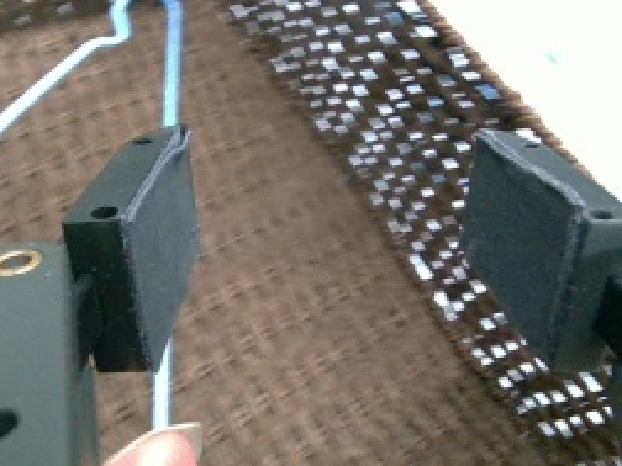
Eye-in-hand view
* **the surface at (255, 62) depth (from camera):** 0.338 meters
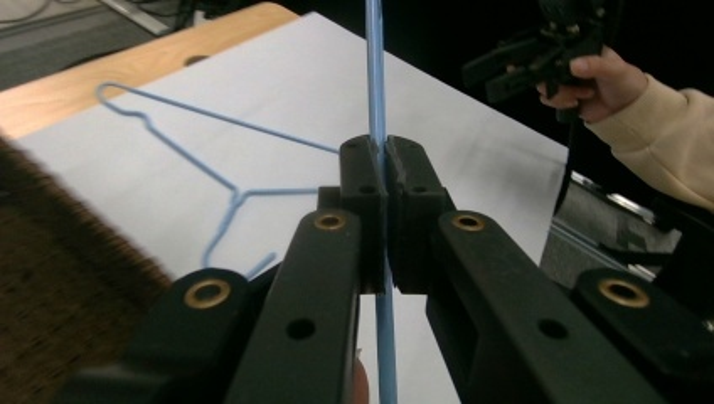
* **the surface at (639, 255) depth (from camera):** 1.308 meters
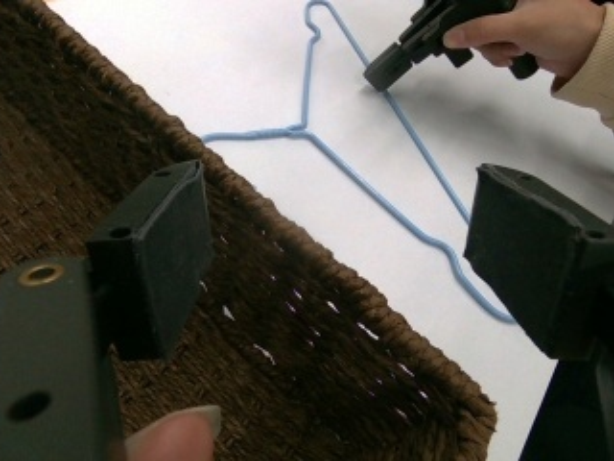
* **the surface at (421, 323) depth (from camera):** 0.270 meters
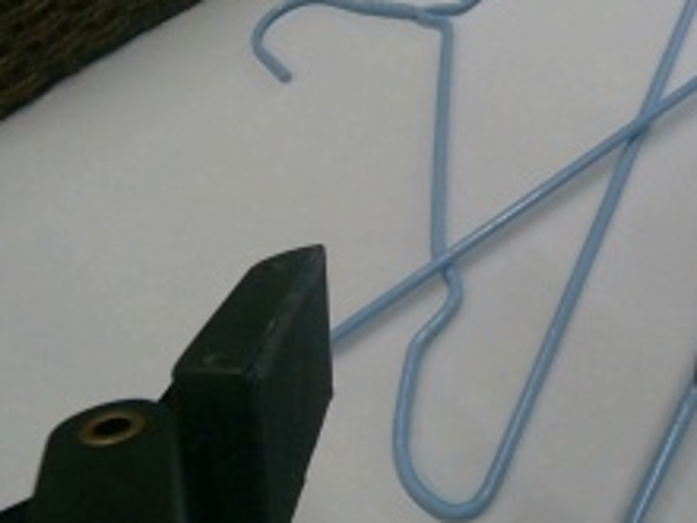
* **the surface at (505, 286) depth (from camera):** 0.221 meters
